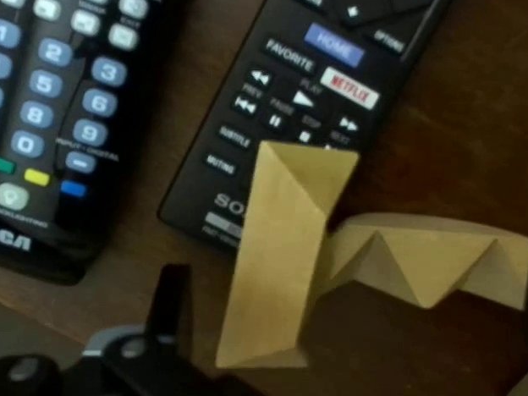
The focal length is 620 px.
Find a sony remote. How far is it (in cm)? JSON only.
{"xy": [333, 64], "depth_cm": 17.0}
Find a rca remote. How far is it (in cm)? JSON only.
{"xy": [47, 64], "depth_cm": 16.1}
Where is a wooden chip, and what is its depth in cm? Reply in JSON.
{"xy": [279, 258], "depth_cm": 15.9}
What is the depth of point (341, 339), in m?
0.21
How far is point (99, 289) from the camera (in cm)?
20.2
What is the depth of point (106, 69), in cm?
16.2
